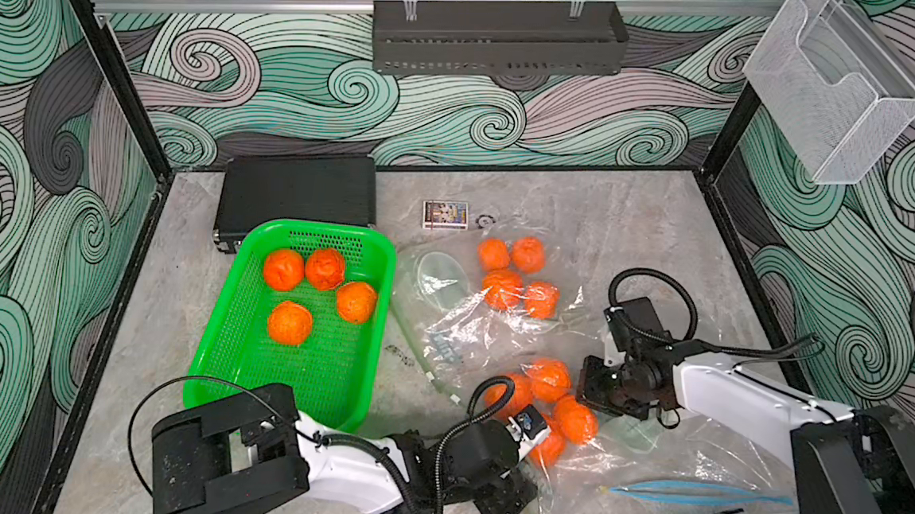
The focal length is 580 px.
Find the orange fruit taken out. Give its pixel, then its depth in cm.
(283, 269), 98.7 cm
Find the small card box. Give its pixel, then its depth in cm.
(438, 215), 113.5 cm
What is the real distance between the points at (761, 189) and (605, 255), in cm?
33.1
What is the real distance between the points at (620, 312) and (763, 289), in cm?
53.7
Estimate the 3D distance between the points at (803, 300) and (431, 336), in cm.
64.5
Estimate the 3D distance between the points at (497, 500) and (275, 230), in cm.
55.9
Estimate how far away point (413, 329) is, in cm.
99.2
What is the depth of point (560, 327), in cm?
98.5
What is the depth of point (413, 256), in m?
1.040
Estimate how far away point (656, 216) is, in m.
1.155
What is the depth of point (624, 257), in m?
1.092
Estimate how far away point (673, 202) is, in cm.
118.7
